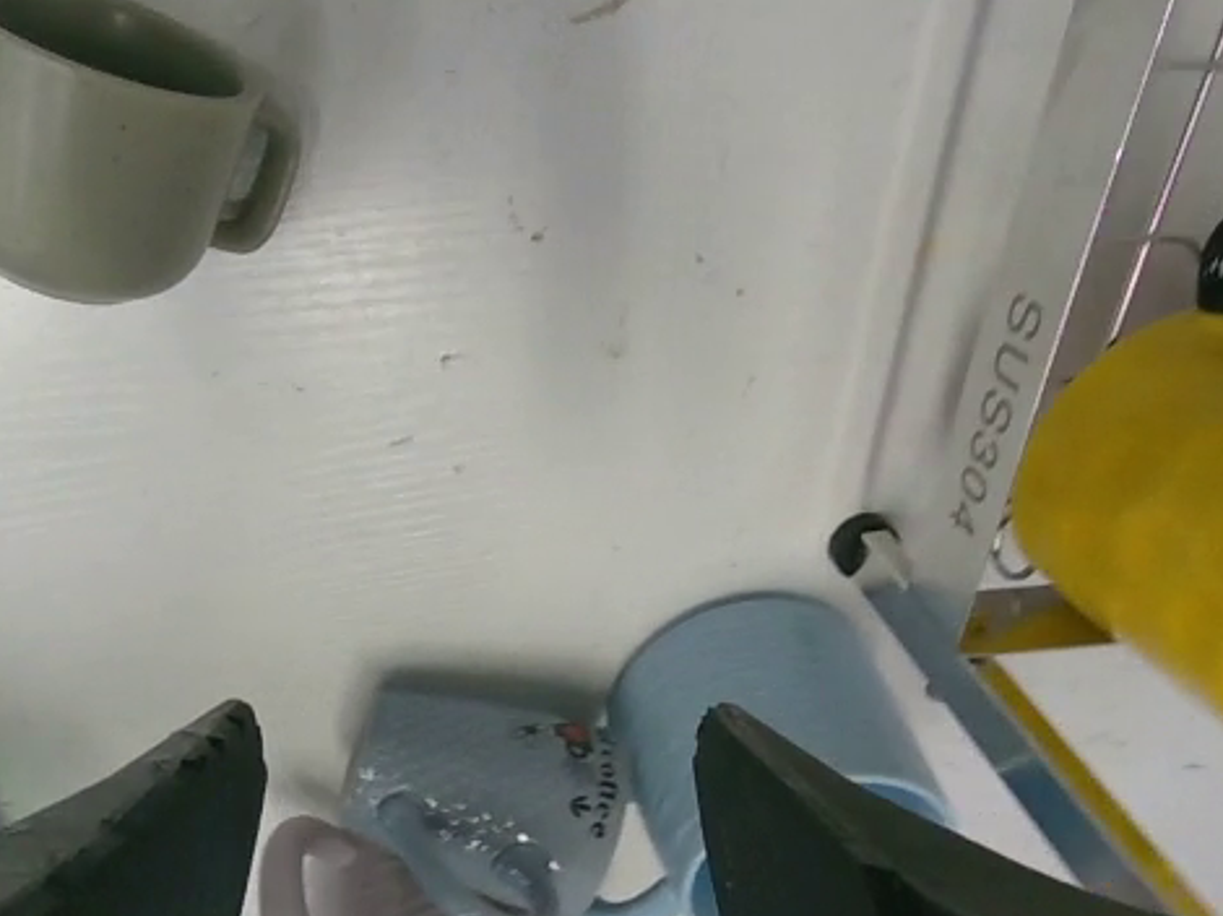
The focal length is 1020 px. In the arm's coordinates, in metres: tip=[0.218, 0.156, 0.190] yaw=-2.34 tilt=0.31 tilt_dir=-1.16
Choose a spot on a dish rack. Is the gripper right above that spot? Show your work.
Dish rack: at (1034, 329)
Spot straight below the gripper: (414, 325)
Offset right in the picture ≈ 0.145 m
Offset up in the picture ≈ 0.017 m
Picture right, in the arm's axes = (cos(yaw), sin(yaw)) = (cos(-2.34), sin(-2.34)) = (-0.696, -0.718)
Picture up, in the arm's axes = (-sin(yaw), cos(yaw)) = (0.718, -0.696)
Move = offset right * picture right + offset up * picture up = 0.145 * (-0.696, -0.718) + 0.017 * (0.718, -0.696) = (-0.089, -0.116) m
Target = tip + move = (0.218, 0.156) + (-0.089, -0.116) = (0.129, 0.040) m
Distance to move = sqrt((-0.089)^2 + (-0.116)^2) = 0.146 m
Lined up (within 0.02 m)? 0.146 >= 0.02, so no
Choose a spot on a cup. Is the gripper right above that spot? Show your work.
Cup: at (89, 128)
Spot straight below the gripper: (414, 325)
Offset right in the picture ≈ -0.064 m
Offset up in the picture ≈ 0.065 m
Picture right, in the arm's axes = (cos(yaw), sin(yaw)) = (cos(-2.34), sin(-2.34)) = (-0.696, -0.718)
Picture up, in the arm's axes = (-sin(yaw), cos(yaw)) = (0.718, -0.696)
Move = offset right * picture right + offset up * picture up = -0.064 * (-0.696, -0.718) + 0.065 * (0.718, -0.696) = (0.091, 0.001) m
Target = tip + move = (0.218, 0.156) + (0.091, 0.001) = (0.309, 0.157) m
Distance to move = sqrt(0.091^2 + 0.001^2) = 0.091 m
Lined up (within 0.02 m)? 0.091 >= 0.02, so no
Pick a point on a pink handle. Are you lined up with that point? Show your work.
Pink handle: at (305, 839)
Spot straight below the gripper: (414, 325)
Offset right in the picture ≈ -0.049 m
Offset up in the picture ≈ -0.178 m
Picture right, in the arm's axes = (cos(yaw), sin(yaw)) = (cos(-2.34), sin(-2.34)) = (-0.696, -0.718)
Picture up, in the arm's axes = (-sin(yaw), cos(yaw)) = (0.718, -0.696)
Move = offset right * picture right + offset up * picture up = -0.049 * (-0.696, -0.718) + (-0.178) * (0.718, -0.696) = (-0.094, 0.159) m
Target = tip + move = (0.218, 0.156) + (-0.094, 0.159) = (0.124, 0.315) m
Distance to move = sqrt((-0.094)^2 + 0.159^2) = 0.185 m
Lined up (within 0.02 m)? 0.185 >= 0.02, so no
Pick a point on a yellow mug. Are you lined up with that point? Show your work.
Yellow mug: at (1167, 493)
Spot straight below the gripper: (414, 325)
Offset right in the picture ≈ 0.170 m
Offset up in the picture ≈ -0.013 m
Picture right, in the arm's axes = (cos(yaw), sin(yaw)) = (cos(-2.34), sin(-2.34)) = (-0.696, -0.718)
Picture up, in the arm's axes = (-sin(yaw), cos(yaw)) = (0.718, -0.696)
Move = offset right * picture right + offset up * picture up = 0.170 * (-0.696, -0.718) + (-0.013) * (0.718, -0.696) = (-0.128, -0.113) m
Target = tip + move = (0.218, 0.156) + (-0.128, -0.113) = (0.090, 0.043) m
Distance to move = sqrt((-0.128)^2 + (-0.113)^2) = 0.171 m
Lined up (within 0.02 m)? 0.171 >= 0.02, so no
